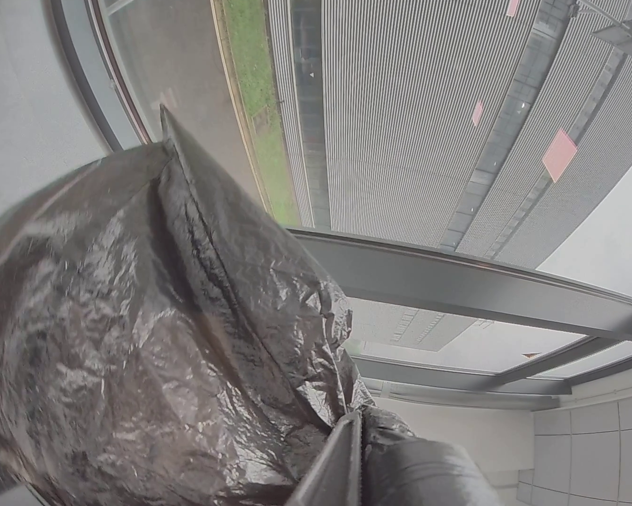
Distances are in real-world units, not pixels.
> How far do you reckon the point at 266,190 is from the point at 358,243? Round it.
~30cm.
> Given 400cm, is the point at 543,426 nearer the camera than that? Write 1 for yes and 0 for no.
1
> How far off is the point at 484,238 from whoever took this picture? Round it.
~59cm.
> what is the distance from camera to the point at 495,417 minus the distance to the point at 541,388
Round it.
~31cm.
> the depth at the point at 564,347? Round it.
~92cm.
> please estimate depth for the point at 266,190
Round it.
~67cm.
> How far from the camera would you say the point at 358,243 is? Round it.
~72cm.
